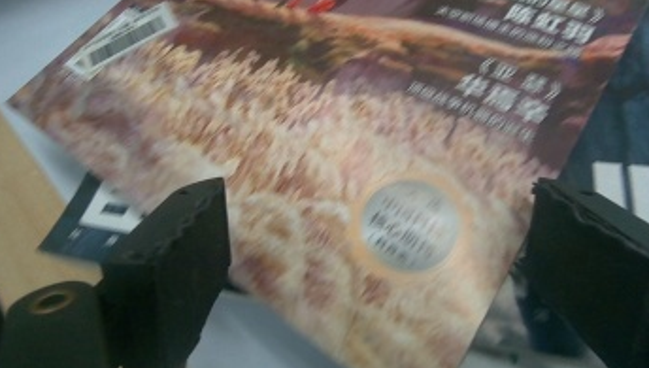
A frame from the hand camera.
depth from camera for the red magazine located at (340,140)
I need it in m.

0.111 metres

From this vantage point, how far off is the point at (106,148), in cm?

13.6 centimetres

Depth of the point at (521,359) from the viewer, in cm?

9.4 centimetres

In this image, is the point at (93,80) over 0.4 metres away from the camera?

no

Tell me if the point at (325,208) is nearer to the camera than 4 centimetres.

no

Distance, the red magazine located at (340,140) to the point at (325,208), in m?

0.021 metres

